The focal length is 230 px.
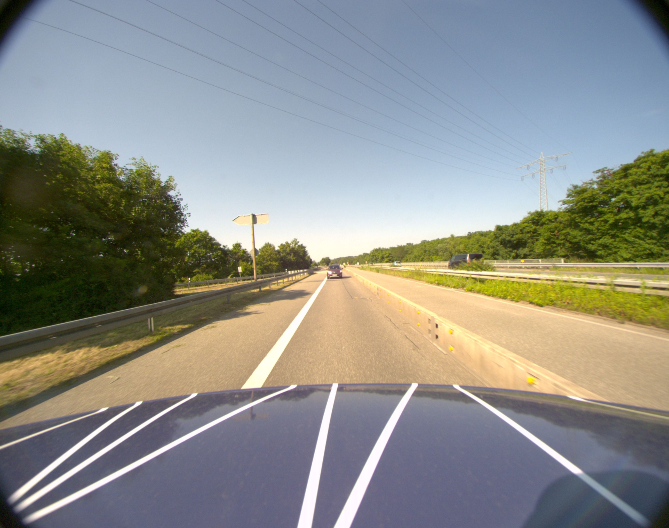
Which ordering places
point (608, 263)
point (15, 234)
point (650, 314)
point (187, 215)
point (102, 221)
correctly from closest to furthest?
point (650, 314)
point (15, 234)
point (102, 221)
point (187, 215)
point (608, 263)

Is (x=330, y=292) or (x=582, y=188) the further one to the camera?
(x=582, y=188)

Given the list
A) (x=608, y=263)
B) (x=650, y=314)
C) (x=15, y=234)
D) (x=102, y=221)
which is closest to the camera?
(x=650, y=314)

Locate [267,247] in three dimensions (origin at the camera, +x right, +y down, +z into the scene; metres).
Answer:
(-16.17, -4.58, 55.36)

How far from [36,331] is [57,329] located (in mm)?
407

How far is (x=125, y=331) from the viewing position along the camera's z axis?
15.5 feet

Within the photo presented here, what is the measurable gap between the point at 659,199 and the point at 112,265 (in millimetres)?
34830

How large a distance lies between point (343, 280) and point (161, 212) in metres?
14.8

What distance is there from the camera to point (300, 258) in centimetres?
6162

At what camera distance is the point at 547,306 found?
7195mm

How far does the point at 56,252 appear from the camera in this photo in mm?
8147

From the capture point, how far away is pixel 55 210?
846 centimetres

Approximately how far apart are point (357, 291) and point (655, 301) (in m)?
10.6

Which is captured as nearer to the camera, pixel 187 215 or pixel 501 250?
pixel 187 215

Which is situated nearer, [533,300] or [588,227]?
[533,300]

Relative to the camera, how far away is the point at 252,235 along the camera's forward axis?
18182mm

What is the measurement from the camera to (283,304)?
1023 cm

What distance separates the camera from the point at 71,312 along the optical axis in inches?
297

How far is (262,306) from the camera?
9.61m

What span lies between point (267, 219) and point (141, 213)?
7.58 m

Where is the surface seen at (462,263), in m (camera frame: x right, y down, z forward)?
(8.34, -0.20, 15.44)

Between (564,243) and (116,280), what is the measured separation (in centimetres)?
4192

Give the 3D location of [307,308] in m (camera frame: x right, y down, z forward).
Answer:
(-1.08, 1.60, 9.09)
